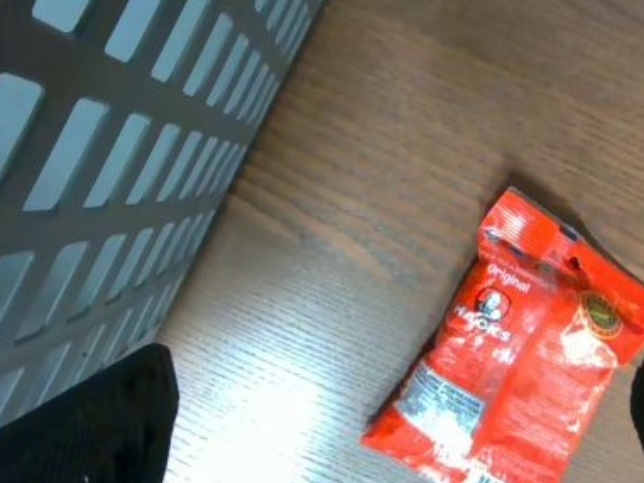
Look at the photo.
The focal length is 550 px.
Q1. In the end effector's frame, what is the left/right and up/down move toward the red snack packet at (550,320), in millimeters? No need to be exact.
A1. 79mm right, 120mm down

